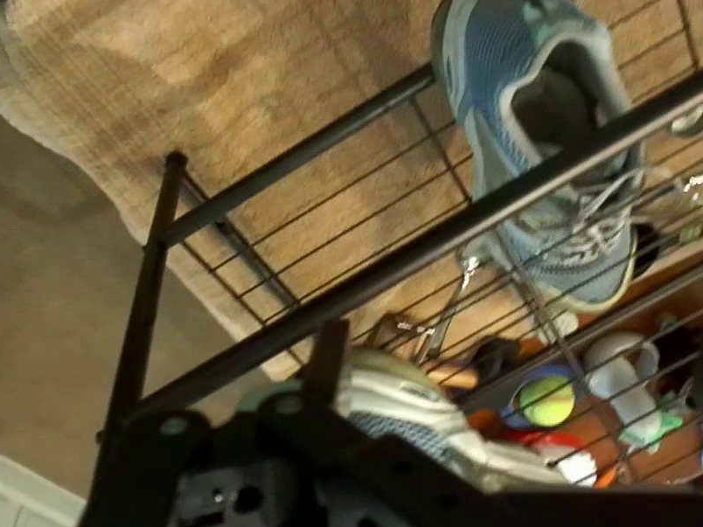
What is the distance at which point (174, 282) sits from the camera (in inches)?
60.32

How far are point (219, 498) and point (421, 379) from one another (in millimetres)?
201

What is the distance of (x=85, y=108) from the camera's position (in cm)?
53.7

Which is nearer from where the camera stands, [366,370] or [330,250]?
[366,370]

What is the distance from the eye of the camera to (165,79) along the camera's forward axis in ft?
1.737

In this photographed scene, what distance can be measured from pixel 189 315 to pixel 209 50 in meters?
1.139

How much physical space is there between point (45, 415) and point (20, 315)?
322mm

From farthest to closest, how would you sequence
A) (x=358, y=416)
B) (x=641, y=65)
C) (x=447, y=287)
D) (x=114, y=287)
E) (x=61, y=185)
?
1. (x=114, y=287)
2. (x=61, y=185)
3. (x=447, y=287)
4. (x=641, y=65)
5. (x=358, y=416)

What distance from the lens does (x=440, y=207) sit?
0.621 m

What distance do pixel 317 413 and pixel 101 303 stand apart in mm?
1539

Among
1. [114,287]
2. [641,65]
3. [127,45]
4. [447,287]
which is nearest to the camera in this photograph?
[127,45]

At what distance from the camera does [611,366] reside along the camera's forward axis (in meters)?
0.740

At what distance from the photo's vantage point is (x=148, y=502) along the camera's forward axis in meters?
0.092

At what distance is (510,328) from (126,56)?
1.505ft

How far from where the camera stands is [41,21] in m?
0.499

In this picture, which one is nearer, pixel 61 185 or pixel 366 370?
pixel 366 370

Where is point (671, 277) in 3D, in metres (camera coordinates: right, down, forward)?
(0.350, 0.015, 0.678)

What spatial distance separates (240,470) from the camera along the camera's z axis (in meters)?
0.112

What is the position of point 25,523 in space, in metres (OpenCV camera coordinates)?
(-0.828, 0.667, 1.698)

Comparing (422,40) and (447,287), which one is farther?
(447,287)

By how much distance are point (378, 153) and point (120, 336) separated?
1.196 meters

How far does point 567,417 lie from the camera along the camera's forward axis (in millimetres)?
729

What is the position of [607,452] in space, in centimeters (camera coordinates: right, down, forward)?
(33.2, 24.6, 80.7)
